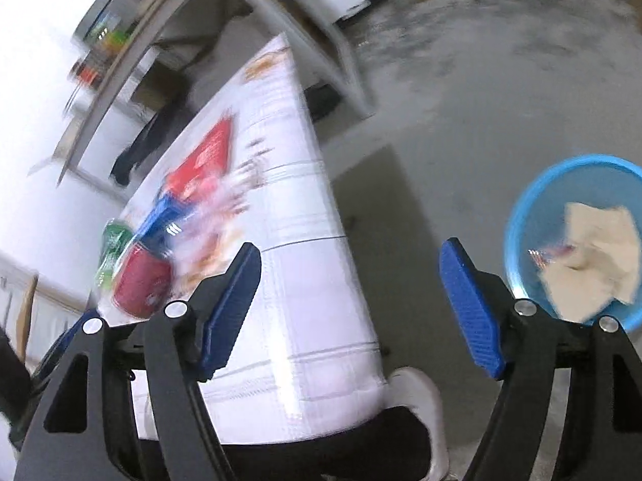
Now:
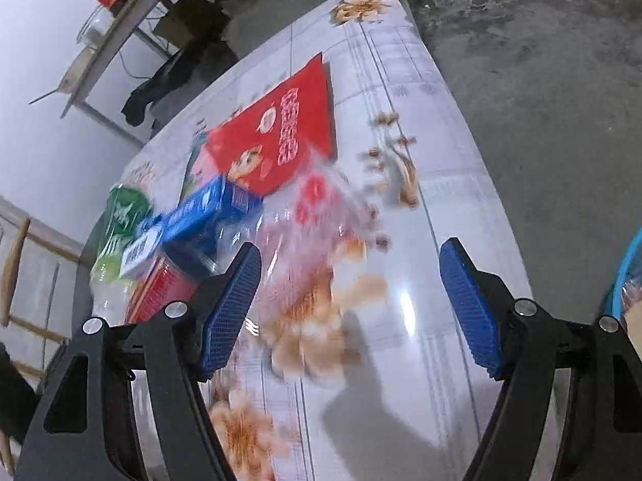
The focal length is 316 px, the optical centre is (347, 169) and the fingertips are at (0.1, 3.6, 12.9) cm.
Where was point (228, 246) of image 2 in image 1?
[175, 238]
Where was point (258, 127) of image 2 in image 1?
[196, 164]
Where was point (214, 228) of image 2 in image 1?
[164, 225]
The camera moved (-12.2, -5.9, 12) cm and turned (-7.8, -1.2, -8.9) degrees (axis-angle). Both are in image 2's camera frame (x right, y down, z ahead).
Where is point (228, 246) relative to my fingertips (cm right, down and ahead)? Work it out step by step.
Same point in image 1: (175, 238)
Lens distortion: significant, but it mostly cancels in the depth
With the camera's turn undone = (175, 238) rotated by (7.8, 1.2, 8.9) degrees = (181, 168)
Parallax in y = 168 - 246 = -78 px
Pixels from centre = 168 - 169 = -1 px
Depth = (focal length * move down - pixels from centre * move ahead) / parallax = (316 * (-5.9) - (-1) * 12) / (-78) = (-1864.4 - (-12)) / (-78) = -1852.4 / (-78) = 23.7 cm
Right of the camera ≈ -9.6 cm
Down from the camera ≈ 6.3 cm
From the fingertips = (right, down, depth) - fingertips = (-9.6, 6.3, 23.7) - (0.1, 3.6, 12.9) = (-9.7, 2.7, 10.8) cm
If I closed now, would that point be between the fingertips? no
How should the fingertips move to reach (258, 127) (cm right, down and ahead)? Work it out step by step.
Same point in image 1: (196, 164)
Lens distortion: too large to triangulate
Estimated depth ≈ 33.7 cm
Right of the camera ≈ -9.8 cm
Down from the camera ≈ -4.7 cm
From the fingertips = (right, down, depth) - fingertips = (-9.8, -4.7, 33.7) - (0.1, 3.6, 12.9) = (-9.9, -8.3, 20.8) cm
If I closed now, would that point be between the fingertips? no
